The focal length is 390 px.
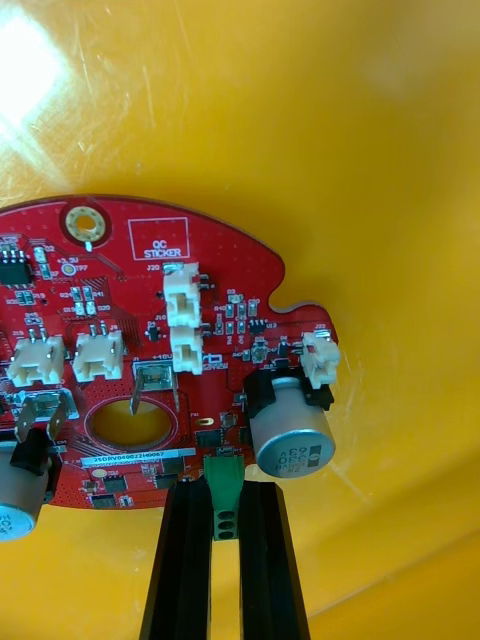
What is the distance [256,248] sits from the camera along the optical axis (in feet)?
0.237

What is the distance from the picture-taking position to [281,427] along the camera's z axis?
79mm

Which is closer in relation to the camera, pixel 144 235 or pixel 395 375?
pixel 144 235

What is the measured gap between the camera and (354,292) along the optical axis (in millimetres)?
90

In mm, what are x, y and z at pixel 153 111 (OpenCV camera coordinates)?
(-14, -36, 70)

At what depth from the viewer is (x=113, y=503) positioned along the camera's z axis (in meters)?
0.105

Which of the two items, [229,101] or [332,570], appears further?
[332,570]

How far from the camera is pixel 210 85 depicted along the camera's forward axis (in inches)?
2.72

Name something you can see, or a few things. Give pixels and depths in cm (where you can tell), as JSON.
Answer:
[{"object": "green connector", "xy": [224, 489]}, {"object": "round red circuit board", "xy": [150, 340], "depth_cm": 8.0}]

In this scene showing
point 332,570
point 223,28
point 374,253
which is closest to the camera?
point 223,28

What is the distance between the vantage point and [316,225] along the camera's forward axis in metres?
0.082

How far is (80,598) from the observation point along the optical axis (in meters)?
0.133

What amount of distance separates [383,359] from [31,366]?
3.17 inches

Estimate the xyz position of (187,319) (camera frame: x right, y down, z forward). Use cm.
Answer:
(-0.8, 0.2, 7.0)

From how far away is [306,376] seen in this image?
0.280ft

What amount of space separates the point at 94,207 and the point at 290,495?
10.0 cm

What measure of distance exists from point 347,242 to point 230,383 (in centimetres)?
4.0

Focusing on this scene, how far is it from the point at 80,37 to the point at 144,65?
0.43 inches
